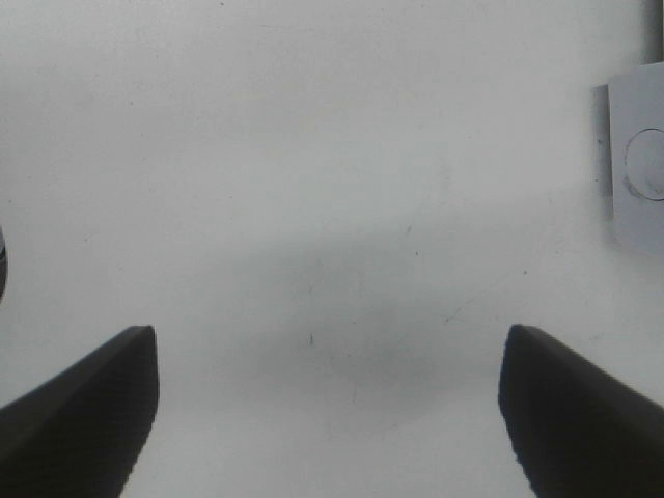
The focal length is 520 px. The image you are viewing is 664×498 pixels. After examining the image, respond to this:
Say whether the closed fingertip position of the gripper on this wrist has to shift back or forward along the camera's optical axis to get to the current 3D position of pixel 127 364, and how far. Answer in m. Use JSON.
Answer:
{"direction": "back", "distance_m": 0.019}

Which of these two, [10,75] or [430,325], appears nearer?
[10,75]

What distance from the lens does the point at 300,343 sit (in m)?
0.290

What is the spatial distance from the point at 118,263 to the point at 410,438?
19.5 centimetres

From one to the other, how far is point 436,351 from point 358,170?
11.7 centimetres

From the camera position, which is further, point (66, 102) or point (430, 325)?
point (430, 325)

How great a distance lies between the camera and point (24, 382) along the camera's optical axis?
0.268m

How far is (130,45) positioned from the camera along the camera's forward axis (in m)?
0.251

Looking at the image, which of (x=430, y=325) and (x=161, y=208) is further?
(x=430, y=325)

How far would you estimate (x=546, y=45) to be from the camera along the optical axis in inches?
11.29

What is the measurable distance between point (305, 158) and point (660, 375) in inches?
10.56

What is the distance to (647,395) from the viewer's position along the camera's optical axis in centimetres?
33.8

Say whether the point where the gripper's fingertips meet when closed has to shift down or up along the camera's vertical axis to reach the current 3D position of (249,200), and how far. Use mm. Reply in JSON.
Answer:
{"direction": "up", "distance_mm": 47}

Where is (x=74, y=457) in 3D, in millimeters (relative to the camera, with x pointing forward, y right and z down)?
(83, -41, 36)

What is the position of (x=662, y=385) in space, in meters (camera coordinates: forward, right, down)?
(0.339, 0.214, 0.100)

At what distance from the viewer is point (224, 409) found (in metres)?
0.289

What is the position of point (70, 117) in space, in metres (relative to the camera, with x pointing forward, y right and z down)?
(0.251, -0.126, -0.054)

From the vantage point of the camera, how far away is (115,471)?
99mm

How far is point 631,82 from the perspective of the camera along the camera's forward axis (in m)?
0.263

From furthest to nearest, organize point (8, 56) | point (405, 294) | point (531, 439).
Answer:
point (405, 294)
point (8, 56)
point (531, 439)

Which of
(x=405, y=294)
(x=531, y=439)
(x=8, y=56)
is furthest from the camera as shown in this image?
(x=405, y=294)

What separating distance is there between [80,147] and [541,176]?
24.7 cm

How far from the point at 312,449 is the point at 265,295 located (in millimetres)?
97

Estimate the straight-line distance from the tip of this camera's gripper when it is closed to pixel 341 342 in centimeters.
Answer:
17.8

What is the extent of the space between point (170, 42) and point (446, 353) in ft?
0.742

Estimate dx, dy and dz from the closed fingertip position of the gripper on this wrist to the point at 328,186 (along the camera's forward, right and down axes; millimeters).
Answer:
(158, -2, -55)

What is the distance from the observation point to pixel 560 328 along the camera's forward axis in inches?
12.53
